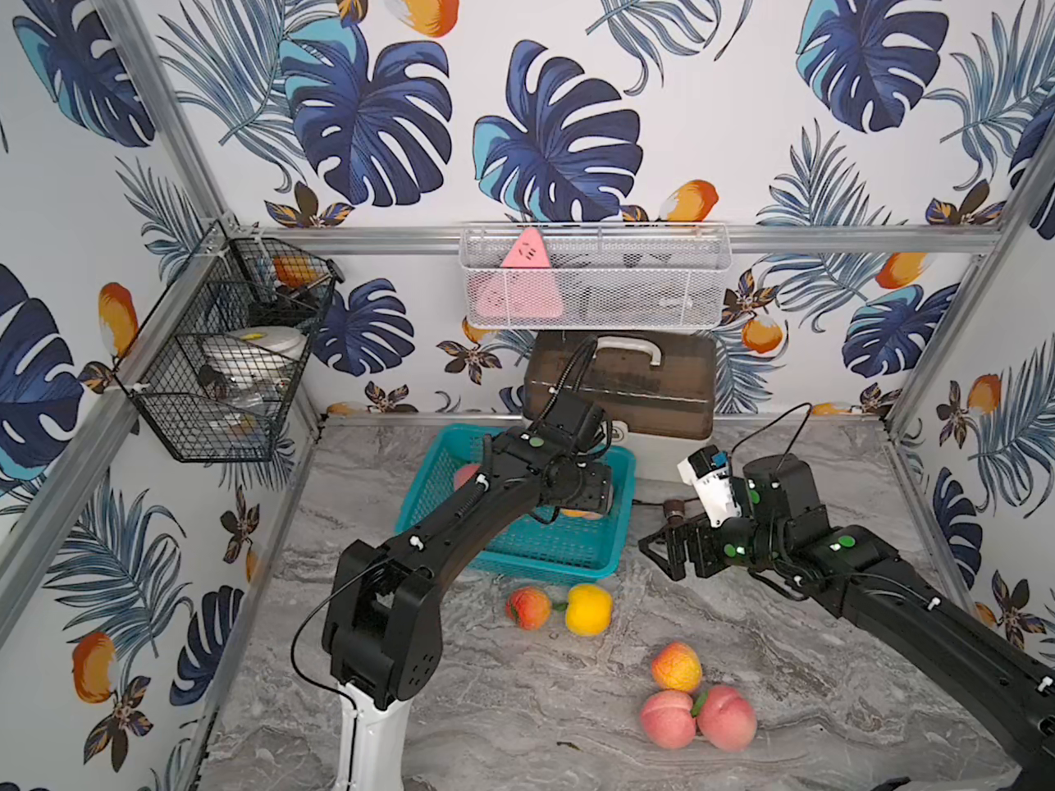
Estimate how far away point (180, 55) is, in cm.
77.4
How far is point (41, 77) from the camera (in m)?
0.639
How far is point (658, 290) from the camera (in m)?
0.973
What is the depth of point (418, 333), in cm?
113.4
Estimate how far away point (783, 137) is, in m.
0.857
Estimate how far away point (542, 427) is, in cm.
72.8
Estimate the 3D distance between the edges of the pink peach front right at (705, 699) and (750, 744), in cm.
8.1
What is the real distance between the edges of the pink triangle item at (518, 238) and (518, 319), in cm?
11.6
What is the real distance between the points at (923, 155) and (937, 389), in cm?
44.2
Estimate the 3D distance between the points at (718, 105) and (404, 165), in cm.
44.4
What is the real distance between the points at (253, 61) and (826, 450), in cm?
109.8
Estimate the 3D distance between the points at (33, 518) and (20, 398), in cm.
11.9
